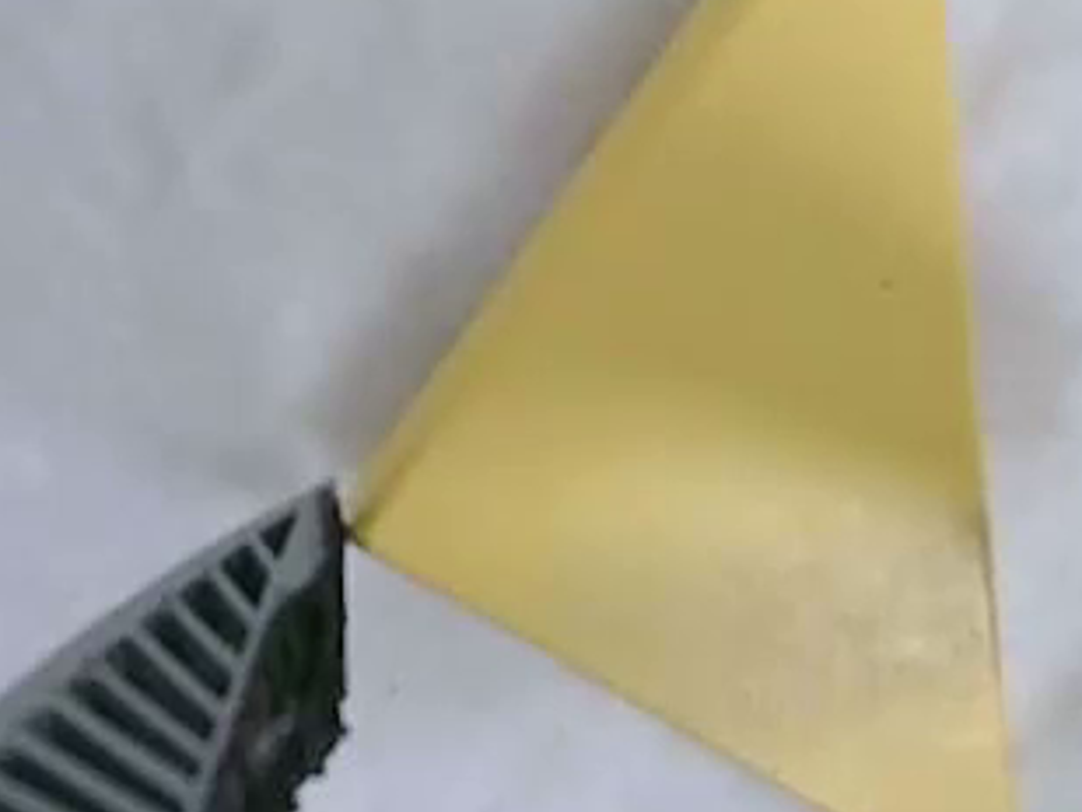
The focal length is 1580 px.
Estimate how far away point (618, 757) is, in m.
0.138
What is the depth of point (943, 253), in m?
0.118
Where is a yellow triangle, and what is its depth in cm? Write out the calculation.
Location: (688, 460)
Edge pixels: (440, 371), (967, 327)
Apparent size = √((967 - 440)² + (371 - 327)²) = 529 px
Actual size ≈ 4.0 cm
Depth = focal length · actual size / apparent size = 1580 · 4.0 / 529 = 11.9 cm
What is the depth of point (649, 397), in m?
0.120
